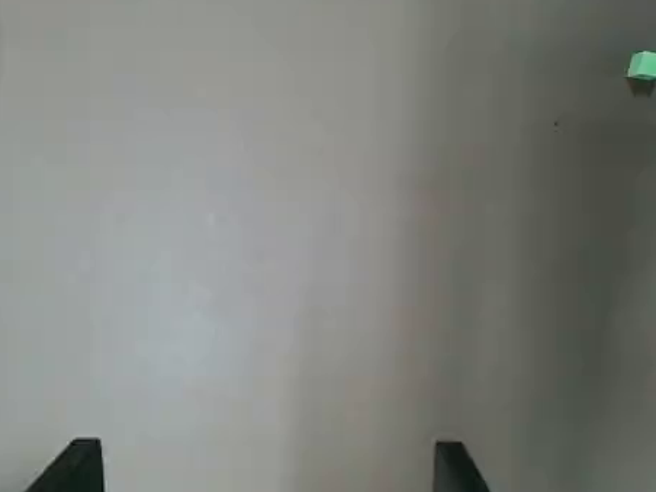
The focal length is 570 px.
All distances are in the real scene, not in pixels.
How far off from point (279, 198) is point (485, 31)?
257 mm

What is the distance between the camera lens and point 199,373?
1.983 ft

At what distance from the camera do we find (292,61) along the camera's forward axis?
562mm

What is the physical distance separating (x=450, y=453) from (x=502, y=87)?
502mm

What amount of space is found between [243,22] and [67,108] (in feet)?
0.653

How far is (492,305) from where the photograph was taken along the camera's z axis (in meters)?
0.595

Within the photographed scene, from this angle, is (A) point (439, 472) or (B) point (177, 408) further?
(B) point (177, 408)

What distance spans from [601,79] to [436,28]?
169 mm

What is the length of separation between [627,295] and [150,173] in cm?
50.7

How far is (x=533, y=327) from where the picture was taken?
1.961 feet

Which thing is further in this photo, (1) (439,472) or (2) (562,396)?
(2) (562,396)

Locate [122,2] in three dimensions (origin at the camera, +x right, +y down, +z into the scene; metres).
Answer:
(-0.204, -0.241, 0.555)

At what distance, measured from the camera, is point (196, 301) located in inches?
23.37

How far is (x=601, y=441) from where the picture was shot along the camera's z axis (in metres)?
0.615

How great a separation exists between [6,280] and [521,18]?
593mm

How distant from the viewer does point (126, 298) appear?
593mm

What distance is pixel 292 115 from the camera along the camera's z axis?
569mm

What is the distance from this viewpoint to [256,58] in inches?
22.12

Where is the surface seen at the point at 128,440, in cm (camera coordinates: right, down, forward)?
(-22.5, 22.0, 61.5)

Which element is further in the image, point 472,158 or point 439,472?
point 472,158

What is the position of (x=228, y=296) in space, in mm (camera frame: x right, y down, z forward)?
(-106, 54, 593)
